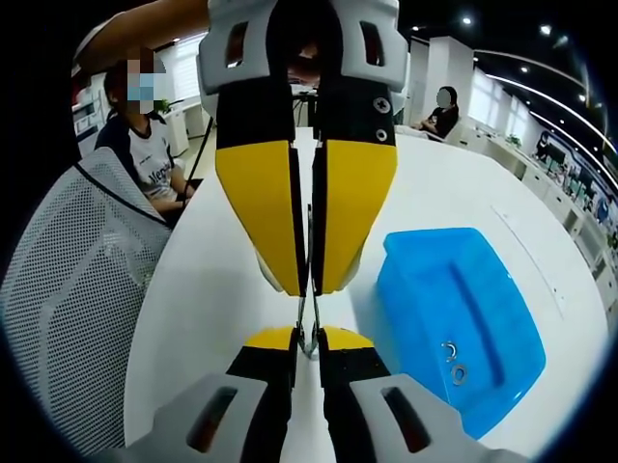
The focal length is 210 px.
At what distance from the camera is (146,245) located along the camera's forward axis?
0.616ft

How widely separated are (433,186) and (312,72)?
1.152ft

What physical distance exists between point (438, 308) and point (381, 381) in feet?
0.454

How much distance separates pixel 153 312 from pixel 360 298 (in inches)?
7.71

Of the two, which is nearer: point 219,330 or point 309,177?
point 219,330

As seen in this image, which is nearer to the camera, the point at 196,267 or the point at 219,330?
the point at 219,330

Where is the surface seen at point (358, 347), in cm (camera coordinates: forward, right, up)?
(7.9, 2.1, -5.0)

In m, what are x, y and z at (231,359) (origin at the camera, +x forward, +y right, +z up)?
(0.124, -0.060, -0.092)

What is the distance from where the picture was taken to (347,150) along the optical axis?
50 mm

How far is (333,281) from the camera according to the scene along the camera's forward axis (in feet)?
0.202

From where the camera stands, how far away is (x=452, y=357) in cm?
11.7

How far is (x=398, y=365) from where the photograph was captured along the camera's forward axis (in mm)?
123

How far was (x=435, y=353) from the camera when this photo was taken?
85mm

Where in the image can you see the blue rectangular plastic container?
(415,290)

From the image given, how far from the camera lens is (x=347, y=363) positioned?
2.71 inches

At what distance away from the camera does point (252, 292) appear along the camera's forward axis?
169mm

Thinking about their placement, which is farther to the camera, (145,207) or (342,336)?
(145,207)

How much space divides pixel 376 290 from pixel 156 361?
0.672 feet
